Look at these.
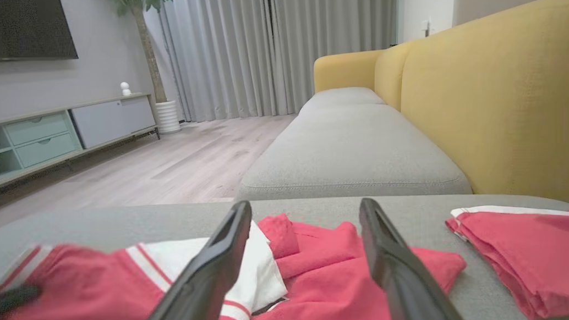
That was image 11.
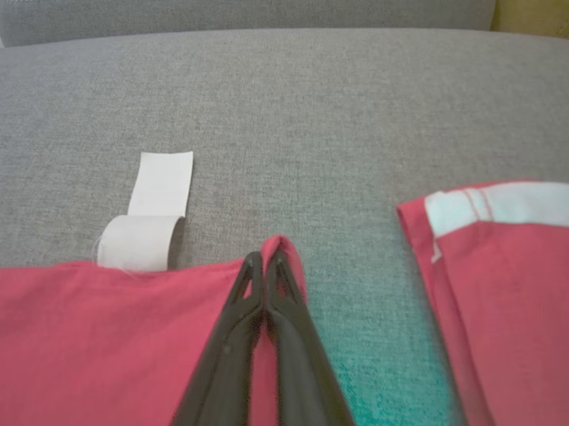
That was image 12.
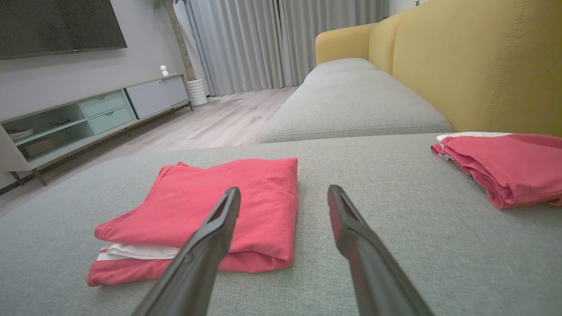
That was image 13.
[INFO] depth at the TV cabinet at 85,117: 1.78 m
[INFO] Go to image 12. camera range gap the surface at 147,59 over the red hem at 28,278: 0.07 m
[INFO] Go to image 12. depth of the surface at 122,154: 0.14 m
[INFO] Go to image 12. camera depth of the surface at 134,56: 0.18 m
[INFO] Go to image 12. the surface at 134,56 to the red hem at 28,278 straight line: 0.14 m
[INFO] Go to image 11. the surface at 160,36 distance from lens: 3.73 m
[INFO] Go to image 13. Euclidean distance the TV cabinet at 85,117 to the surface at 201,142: 0.98 m
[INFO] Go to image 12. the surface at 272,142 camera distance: 0.14 m
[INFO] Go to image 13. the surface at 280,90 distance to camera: 3.40 m
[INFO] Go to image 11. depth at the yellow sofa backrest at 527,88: 0.44 m
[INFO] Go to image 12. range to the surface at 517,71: 0.17 m
